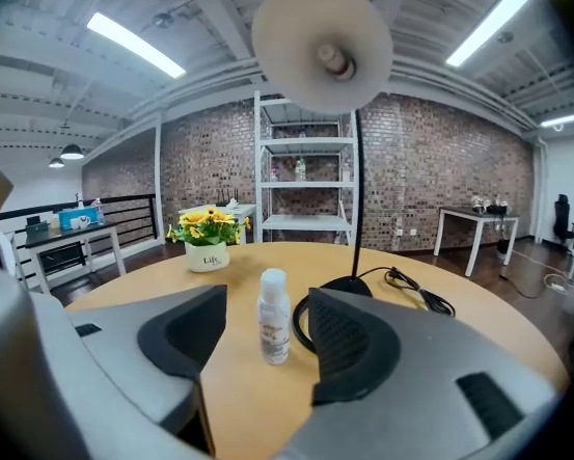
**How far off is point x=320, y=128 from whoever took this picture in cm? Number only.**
189

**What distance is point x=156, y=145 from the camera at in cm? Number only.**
206

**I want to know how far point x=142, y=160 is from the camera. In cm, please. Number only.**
236

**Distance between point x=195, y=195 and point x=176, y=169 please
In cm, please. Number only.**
66

